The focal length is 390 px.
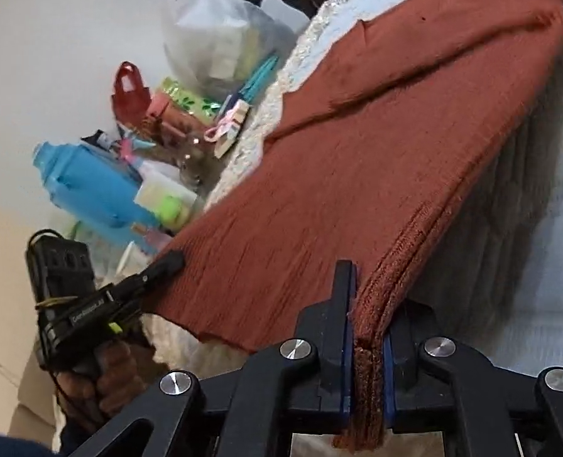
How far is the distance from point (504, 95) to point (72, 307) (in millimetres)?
322

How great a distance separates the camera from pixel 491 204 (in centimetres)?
16.1

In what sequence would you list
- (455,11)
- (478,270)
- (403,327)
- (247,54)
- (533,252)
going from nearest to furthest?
(403,327) < (533,252) < (478,270) < (455,11) < (247,54)

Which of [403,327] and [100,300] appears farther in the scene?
[100,300]

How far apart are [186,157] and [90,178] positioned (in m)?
0.224

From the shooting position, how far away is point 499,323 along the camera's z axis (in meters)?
0.131

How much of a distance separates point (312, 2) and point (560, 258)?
1064 millimetres

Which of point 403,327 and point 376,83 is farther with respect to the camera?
point 376,83

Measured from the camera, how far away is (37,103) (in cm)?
89.5

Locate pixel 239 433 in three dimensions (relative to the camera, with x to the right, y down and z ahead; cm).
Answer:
(-0.9, 3.7, 6.2)

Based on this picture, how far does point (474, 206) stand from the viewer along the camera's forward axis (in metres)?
0.170

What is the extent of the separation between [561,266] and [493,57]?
12.9 centimetres

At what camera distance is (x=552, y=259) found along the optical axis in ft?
0.402

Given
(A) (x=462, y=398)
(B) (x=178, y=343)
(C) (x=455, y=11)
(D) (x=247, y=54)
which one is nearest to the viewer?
(A) (x=462, y=398)

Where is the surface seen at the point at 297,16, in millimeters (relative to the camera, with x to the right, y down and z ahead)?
(29, -672, 1102)

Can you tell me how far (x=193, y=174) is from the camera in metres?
0.795

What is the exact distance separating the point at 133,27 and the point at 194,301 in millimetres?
1074

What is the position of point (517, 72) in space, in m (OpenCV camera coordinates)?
(0.111, -0.074, 0.148)

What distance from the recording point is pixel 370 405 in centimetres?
8.5

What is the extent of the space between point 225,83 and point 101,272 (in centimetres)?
61.2

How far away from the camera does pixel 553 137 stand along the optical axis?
14.3 centimetres

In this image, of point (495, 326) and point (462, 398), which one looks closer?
point (462, 398)

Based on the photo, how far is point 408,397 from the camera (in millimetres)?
71
